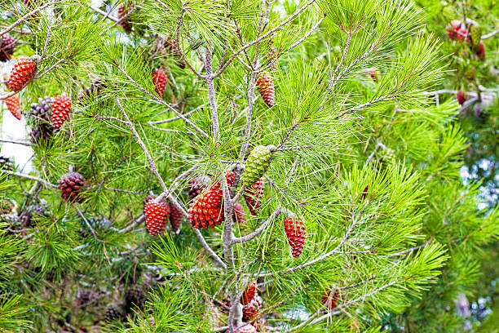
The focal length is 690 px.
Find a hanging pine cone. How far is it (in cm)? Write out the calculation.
Position in the image: (209, 206)
Edges: (195, 227), (231, 171)
Apparent span = sqrt((231 - 195)^2 + (227 - 171)^2) = 67 px
Real span: about 10.9 cm
Depth = focal length * real span / apparent span = 690 * 10.9 / 67 = 112.3 cm
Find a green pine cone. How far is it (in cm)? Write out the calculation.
Position in the image: (257, 164)
Edges: (245, 185), (267, 145)
Apparent span = sqrt((267 - 245)^2 + (185 - 145)^2) = 46 px
Real span: about 6.9 cm
Depth = focal length * real span / apparent span = 690 * 6.9 / 46 = 103.5 cm
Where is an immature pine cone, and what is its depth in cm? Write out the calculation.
Position in the image: (295, 234)
Edges: (292, 216), (298, 256)
Apparent span = sqrt((298 - 292)^2 + (256 - 216)^2) = 40 px
Real span: about 6.6 cm
Depth = focal length * real span / apparent span = 690 * 6.6 / 40 = 113.8 cm
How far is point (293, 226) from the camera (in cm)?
112.6
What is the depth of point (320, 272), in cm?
133.5
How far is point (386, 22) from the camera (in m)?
1.133
